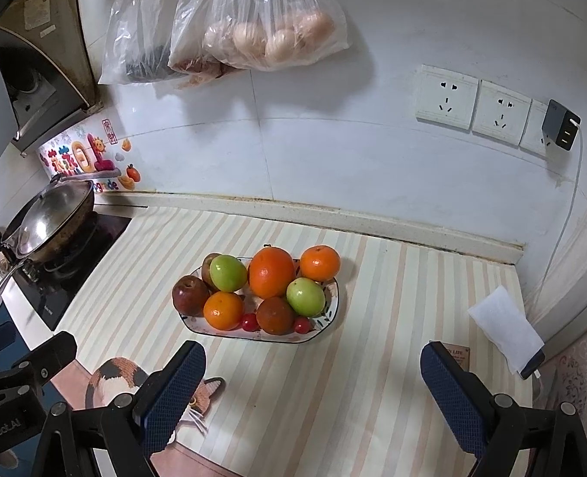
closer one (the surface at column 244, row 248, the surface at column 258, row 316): the surface at column 258, row 316
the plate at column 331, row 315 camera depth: 38.7 centimetres
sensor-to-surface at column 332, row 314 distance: 38.5 centimetres
